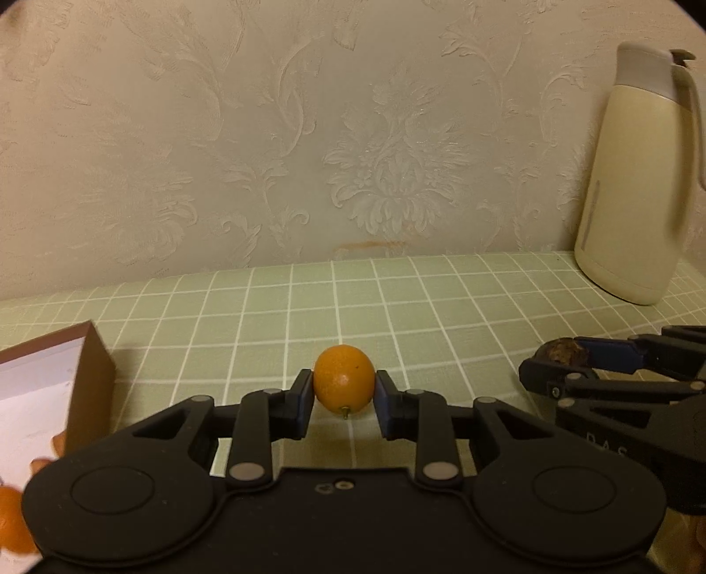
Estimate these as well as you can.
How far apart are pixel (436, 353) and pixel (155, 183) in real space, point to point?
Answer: ~30.0 cm
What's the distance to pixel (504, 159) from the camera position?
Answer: ~29.4 cm
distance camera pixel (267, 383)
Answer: ~19.7 cm
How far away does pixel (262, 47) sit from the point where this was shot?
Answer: ~21.8 cm
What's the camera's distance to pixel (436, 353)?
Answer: ~21.4 cm
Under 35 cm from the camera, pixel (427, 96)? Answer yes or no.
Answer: yes
